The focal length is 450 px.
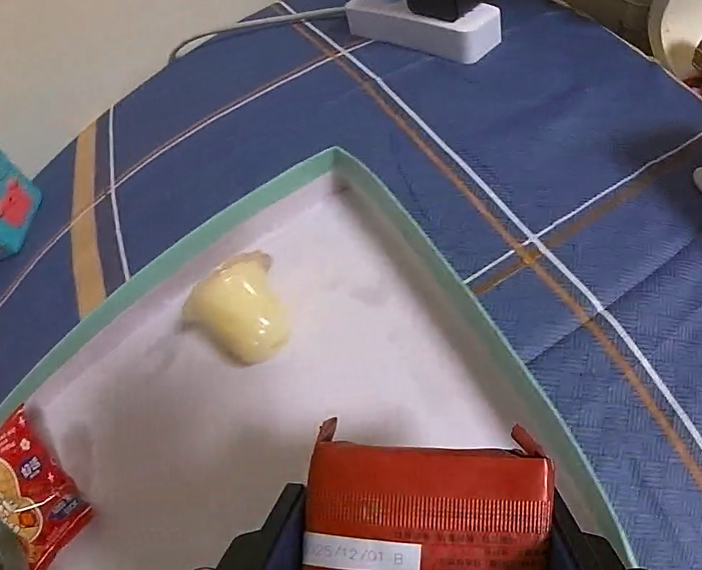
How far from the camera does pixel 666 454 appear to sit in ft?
0.462

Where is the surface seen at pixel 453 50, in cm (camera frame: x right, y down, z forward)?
(6.4, -16.8, 28.0)

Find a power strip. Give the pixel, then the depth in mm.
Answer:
(429, 17), 277 mm

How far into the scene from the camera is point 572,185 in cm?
21.4

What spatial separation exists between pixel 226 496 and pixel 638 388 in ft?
0.617

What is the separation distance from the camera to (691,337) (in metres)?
0.160

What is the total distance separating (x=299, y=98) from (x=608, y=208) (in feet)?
0.707

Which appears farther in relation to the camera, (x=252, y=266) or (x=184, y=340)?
(x=184, y=340)

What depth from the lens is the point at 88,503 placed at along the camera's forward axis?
19.2cm

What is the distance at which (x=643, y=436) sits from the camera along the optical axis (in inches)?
5.80

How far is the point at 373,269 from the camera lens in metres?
0.215

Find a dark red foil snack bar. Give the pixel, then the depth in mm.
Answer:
[429, 517], 87 mm

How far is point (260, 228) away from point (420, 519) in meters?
0.182

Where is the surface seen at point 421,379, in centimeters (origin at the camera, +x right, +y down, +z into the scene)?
(2.9, 3.9, 18.4)

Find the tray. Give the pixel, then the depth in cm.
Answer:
[466,298], 16.7 cm

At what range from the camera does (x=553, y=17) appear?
0.983ft

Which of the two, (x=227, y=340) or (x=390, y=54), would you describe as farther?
(x=390, y=54)

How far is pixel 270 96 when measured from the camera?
1.031ft

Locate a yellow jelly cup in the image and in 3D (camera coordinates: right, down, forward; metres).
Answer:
(239,316), at (-0.047, 0.012, 0.188)

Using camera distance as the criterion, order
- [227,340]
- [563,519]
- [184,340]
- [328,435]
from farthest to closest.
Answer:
[184,340]
[227,340]
[328,435]
[563,519]

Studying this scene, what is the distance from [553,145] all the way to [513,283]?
0.096 metres

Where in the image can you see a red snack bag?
(27,503)
